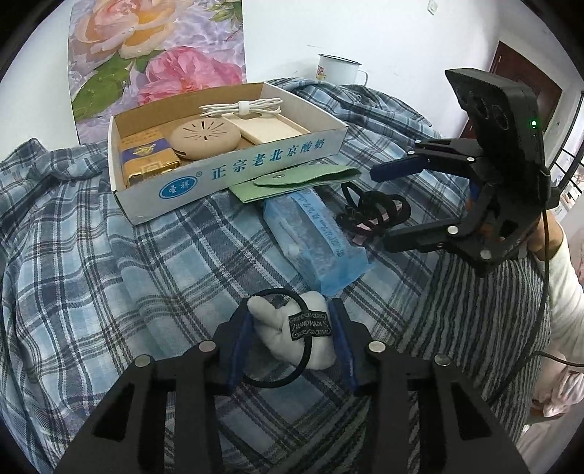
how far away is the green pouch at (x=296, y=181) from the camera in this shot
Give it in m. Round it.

0.15 m, roughly.

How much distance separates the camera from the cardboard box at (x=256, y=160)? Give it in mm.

Close to 181 mm.

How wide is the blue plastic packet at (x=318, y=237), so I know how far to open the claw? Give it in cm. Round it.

Approximately 4 cm.

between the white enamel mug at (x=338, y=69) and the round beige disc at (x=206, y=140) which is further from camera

The white enamel mug, by depth.

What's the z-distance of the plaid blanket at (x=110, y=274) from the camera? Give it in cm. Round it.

I'd say 12 cm.

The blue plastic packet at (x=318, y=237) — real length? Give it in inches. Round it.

It measures roughly 3 in.

